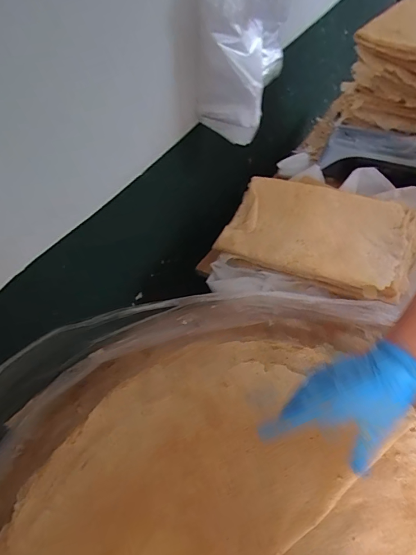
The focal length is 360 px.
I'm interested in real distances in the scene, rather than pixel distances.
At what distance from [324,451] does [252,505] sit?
112 mm

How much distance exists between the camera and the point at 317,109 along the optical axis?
1.185 metres

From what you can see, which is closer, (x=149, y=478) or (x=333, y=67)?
(x=149, y=478)

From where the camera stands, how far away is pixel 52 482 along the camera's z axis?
459 millimetres

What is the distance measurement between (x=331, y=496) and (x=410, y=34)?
71.7 cm

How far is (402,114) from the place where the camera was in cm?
62.5

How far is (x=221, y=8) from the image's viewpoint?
526 mm

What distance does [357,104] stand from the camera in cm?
65.7

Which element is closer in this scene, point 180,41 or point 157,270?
point 180,41

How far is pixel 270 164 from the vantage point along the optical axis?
41.16 inches

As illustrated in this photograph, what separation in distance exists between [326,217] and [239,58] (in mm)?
275

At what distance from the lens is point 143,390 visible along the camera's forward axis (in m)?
0.522

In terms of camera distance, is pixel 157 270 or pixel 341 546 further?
pixel 157 270

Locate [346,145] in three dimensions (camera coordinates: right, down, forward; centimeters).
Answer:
(28.3, -26.4, 72.4)

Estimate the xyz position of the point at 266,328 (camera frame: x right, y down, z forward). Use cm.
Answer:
(9.6, 8.3, 56.4)

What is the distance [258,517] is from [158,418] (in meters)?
0.185

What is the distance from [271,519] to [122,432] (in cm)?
22.5

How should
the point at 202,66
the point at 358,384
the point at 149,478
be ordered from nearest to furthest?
the point at 358,384 < the point at 149,478 < the point at 202,66

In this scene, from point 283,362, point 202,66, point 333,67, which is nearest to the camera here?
point 283,362

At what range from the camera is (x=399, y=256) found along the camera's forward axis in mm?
536

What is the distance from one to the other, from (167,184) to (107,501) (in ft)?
1.628

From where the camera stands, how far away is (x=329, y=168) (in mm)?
778

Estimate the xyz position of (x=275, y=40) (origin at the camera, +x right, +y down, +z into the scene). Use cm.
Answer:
(13.2, -43.6, 70.0)
